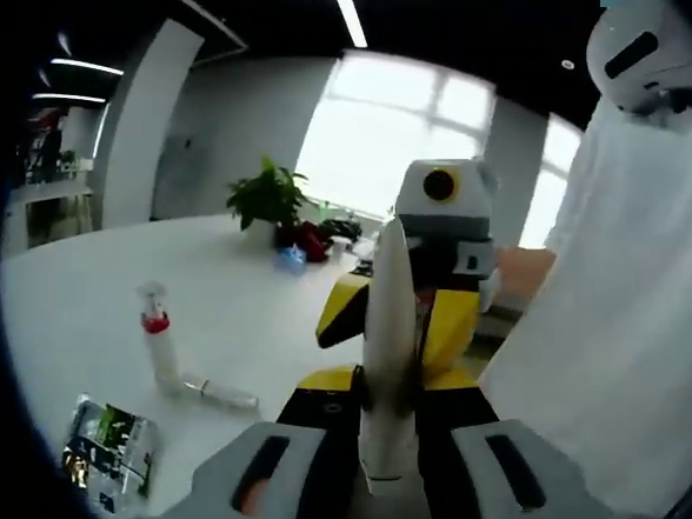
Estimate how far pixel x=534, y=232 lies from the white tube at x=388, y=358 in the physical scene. roughly 2567 millimetres
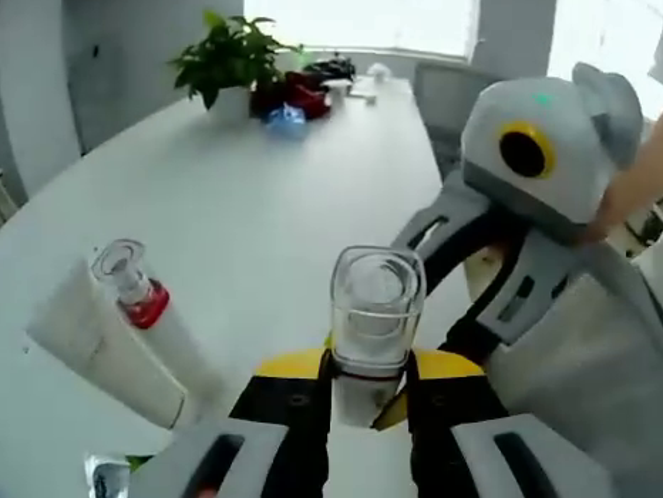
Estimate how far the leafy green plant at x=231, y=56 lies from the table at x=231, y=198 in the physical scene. roughly 512 millimetres
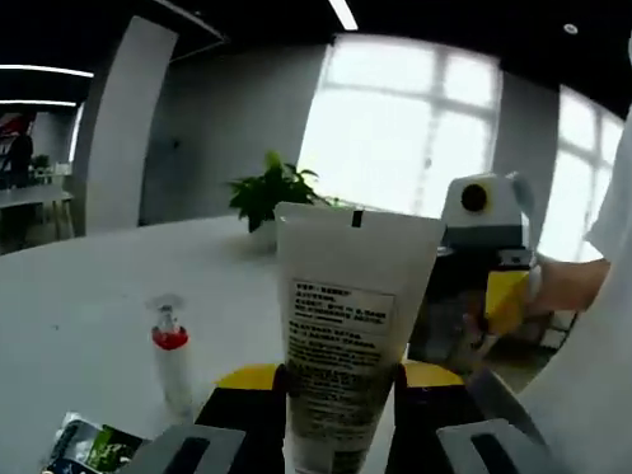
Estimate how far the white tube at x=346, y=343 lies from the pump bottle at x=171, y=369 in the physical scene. roughly 262 millimetres
